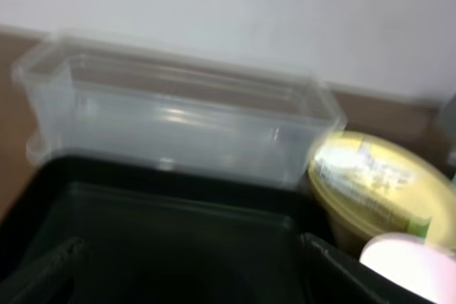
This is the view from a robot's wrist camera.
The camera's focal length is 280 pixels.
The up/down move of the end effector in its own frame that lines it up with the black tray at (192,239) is 4.5 in down.
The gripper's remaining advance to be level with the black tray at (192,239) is 4.9 in.
